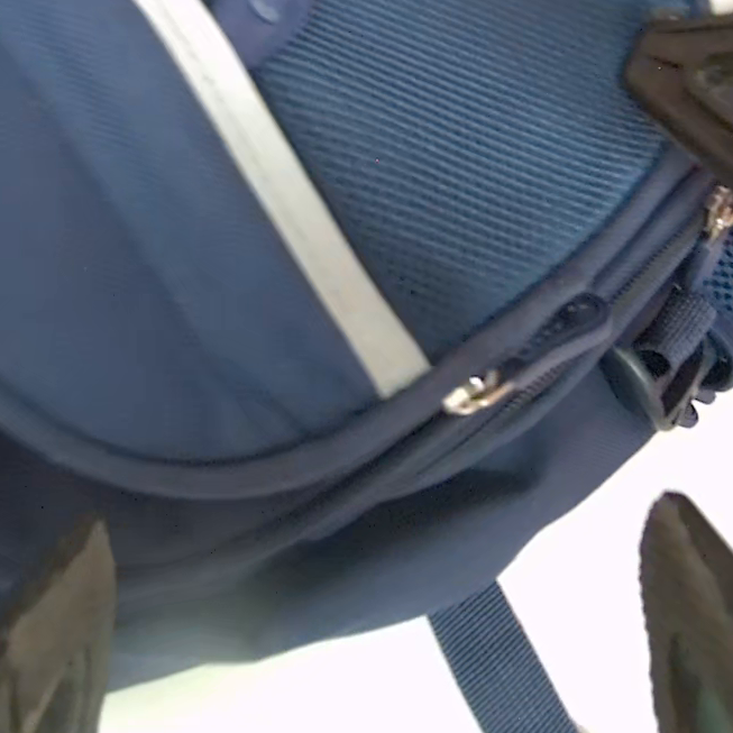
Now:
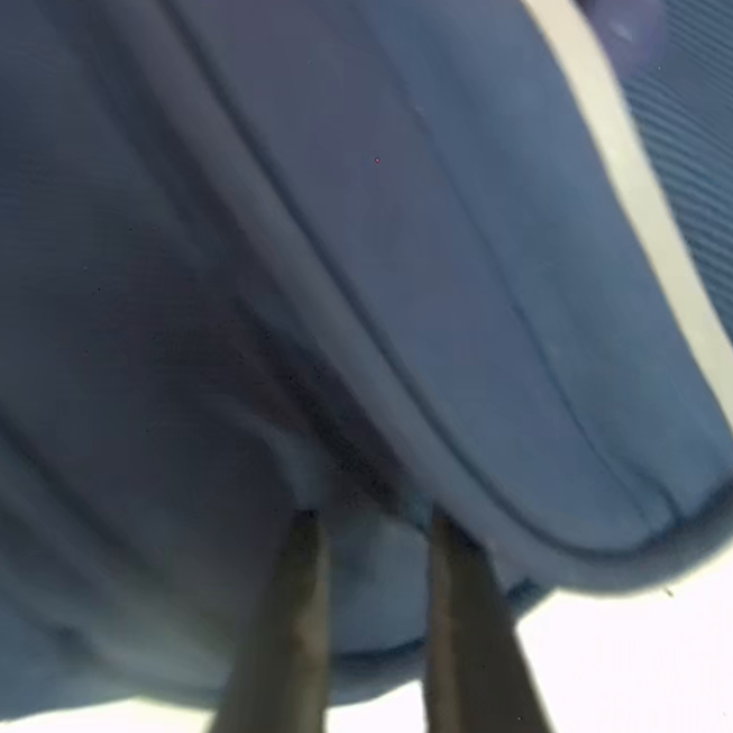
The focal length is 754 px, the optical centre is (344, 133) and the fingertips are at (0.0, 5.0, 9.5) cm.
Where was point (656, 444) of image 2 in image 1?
[277, 375]
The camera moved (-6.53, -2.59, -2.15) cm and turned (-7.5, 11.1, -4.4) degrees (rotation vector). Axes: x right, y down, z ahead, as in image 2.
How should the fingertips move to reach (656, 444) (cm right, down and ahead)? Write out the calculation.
Same point in image 1: (277, 375)
Lens distortion: small
Without the rotation = (277, 375) rotated by (7.5, -11.1, 4.4) degrees = (115, 265)
Shift in x = 115 - 656 = -541 px
Pixels from centre = 115 - 344 = -229 px
Depth = (focal length × move right - pixels from centre × move ahead) / shift = (754 × (-6.53) - (-229) × (-2.15)) / (-541) = (-4923.62 - 492.35) / (-541) = -5415.97 / (-541) = 10.0 cm
Right of the camera ≈ 4.1 cm
Down from the camera ≈ 3.9 cm
Offset = (right, down, depth) - fingertips = (4.1, 3.9, 10.0) - (0.0, 5.0, 9.5) = (4.1, -1.1, 0.5) cm
Would the fingertips close on that exact spot? maybe
